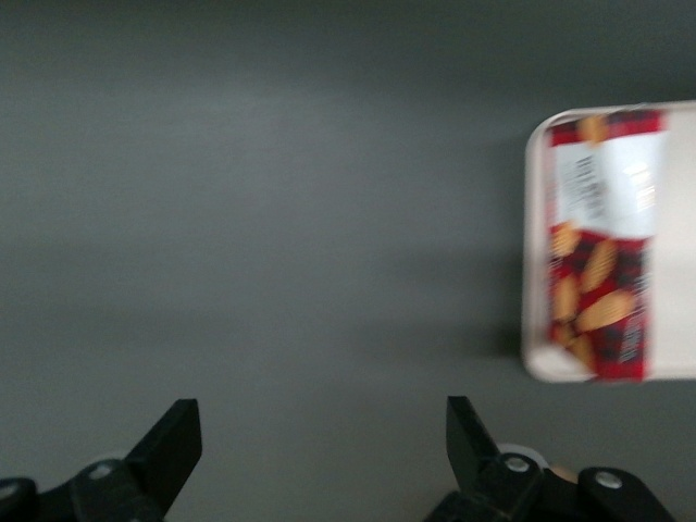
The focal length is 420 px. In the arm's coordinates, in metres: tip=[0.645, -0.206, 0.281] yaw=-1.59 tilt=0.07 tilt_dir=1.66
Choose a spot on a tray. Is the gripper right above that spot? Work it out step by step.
Tray: pixel (533, 251)
Where the gripper would land: (357, 271)
Gap right in the picture ≈ 0.176 m
Gap up in the picture ≈ 0.019 m
Picture right, in the arm's axes = (cos(yaw), sin(yaw)) = (cos(-1.59), sin(-1.59)) = (-0.019, -1.000)
Picture up, in the arm's axes = (-sin(yaw), cos(yaw)) = (1.000, -0.019)
Move = gap right × picture right + gap up × picture up = 0.176 × (-0.019, -1.000) + 0.019 × (1.000, -0.019) = (0.016, -0.176) m
New position = tip + move = (0.645, -0.206) + (0.016, -0.176) = (0.661, -0.382) m
Distance to move = √(0.016² + (-0.176)²) = 0.177 m
Lined up (within 0.02 m)? 0.177 ≥ 0.02, so no
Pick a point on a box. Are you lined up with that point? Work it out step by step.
Box: pixel (601, 245)
Where the gripper would land: (357, 271)
Gap right in the picture ≈ 0.203 m
Gap up in the picture ≈ 0.035 m
Picture right, in the arm's axes = (cos(yaw), sin(yaw)) = (cos(-1.59), sin(-1.59)) = (-0.019, -1.000)
Picture up, in the arm's axes = (-sin(yaw), cos(yaw)) = (1.000, -0.019)
Move = gap right × picture right + gap up × picture up = 0.203 × (-0.019, -1.000) + 0.035 × (1.000, -0.019) = (0.031, -0.204) m
New position = tip + move = (0.645, -0.206) + (0.031, -0.204) = (0.676, -0.410) m
Distance to move = √(0.031² + (-0.204)²) = 0.206 m
Lined up (within 0.02 m)? 0.206 ≥ 0.02, so no
